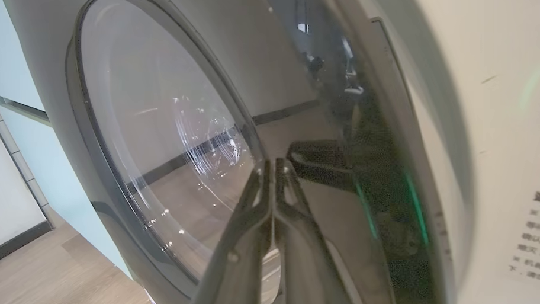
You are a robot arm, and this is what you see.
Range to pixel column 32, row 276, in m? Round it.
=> 0.78 m
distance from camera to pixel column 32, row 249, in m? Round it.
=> 0.87 m
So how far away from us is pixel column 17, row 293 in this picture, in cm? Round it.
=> 74 cm
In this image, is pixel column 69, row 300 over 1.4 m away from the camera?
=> No
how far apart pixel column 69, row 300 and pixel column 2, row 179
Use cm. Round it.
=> 50 cm
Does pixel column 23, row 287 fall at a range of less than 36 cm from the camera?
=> No
